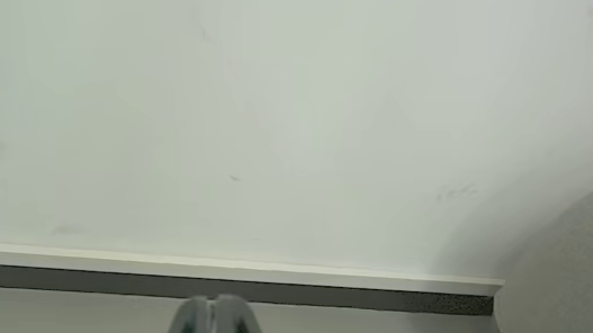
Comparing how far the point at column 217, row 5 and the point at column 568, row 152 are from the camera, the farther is the point at column 568, row 152.
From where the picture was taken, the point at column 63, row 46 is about 556 mm away.
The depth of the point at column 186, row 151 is 646 mm.
